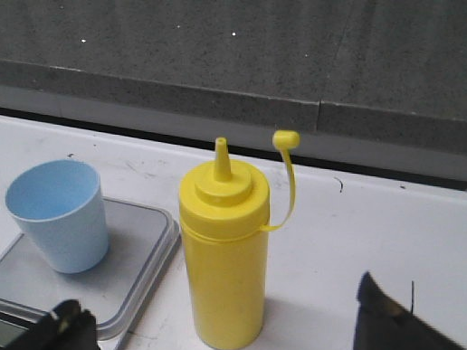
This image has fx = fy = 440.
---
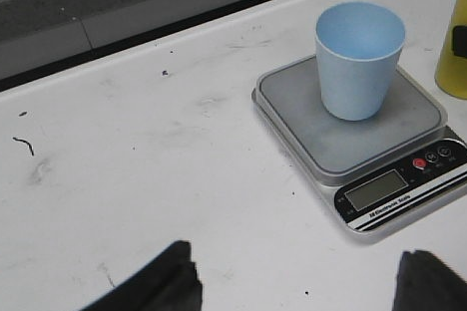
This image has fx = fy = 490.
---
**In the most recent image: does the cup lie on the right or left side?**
right

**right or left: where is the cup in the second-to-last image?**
left

